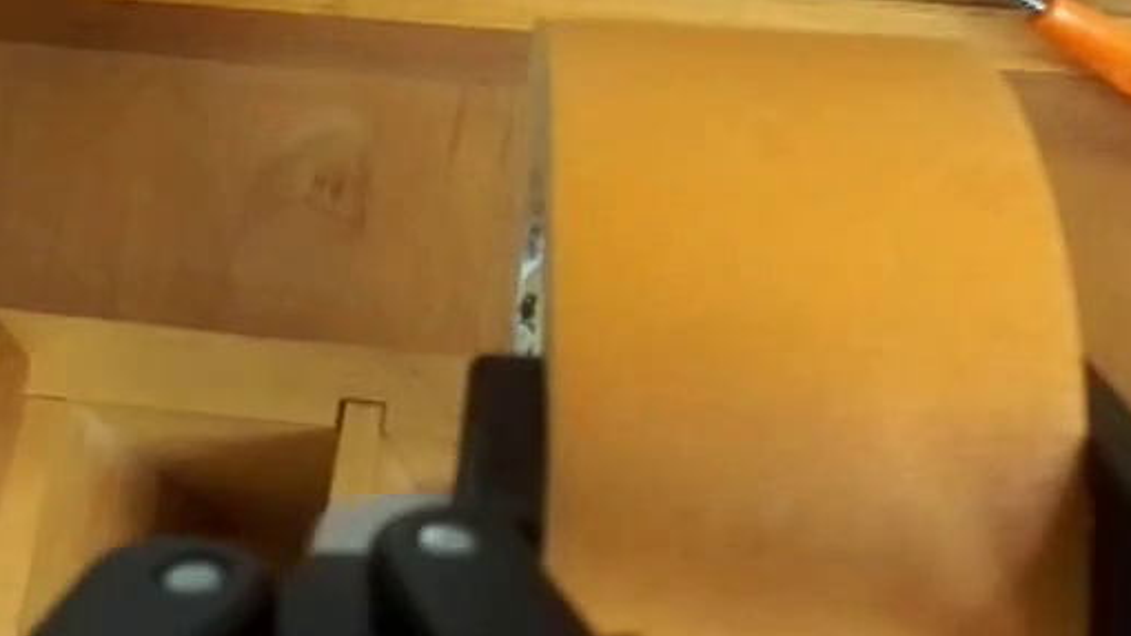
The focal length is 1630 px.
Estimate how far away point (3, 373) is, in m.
0.323
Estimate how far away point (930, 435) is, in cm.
14.5
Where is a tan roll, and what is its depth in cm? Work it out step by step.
Location: (817, 404)
Edges: (551, 418), (1083, 418)
Size in the image = 1083 − 551 = 532 px
Actual size ≈ 4.8 cm
Depth = focal length × actual size / size in the image = 1630 × 4.8 / 532 = 14.7 cm
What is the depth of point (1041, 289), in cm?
15.3
